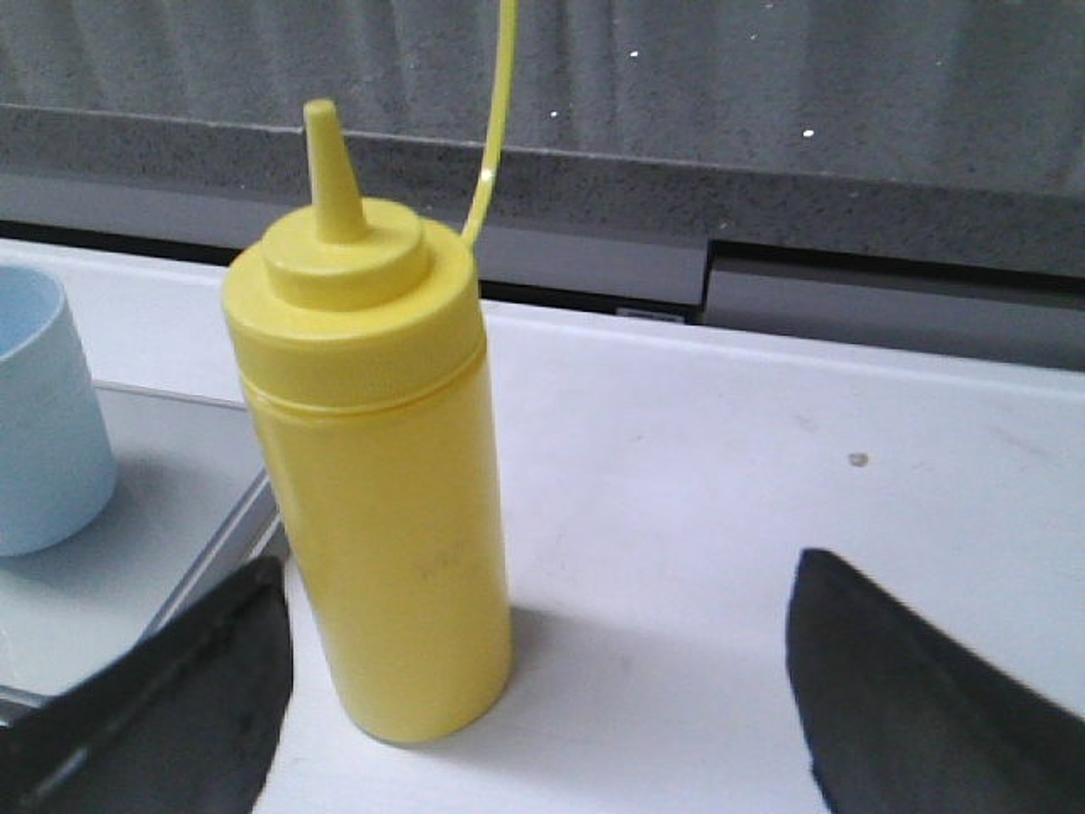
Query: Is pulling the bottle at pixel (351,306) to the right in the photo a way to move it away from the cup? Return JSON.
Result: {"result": "yes"}
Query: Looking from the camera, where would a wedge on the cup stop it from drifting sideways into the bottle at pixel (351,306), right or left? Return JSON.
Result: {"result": "right"}
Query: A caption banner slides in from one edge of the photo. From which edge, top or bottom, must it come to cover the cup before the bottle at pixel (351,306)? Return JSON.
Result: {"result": "bottom"}
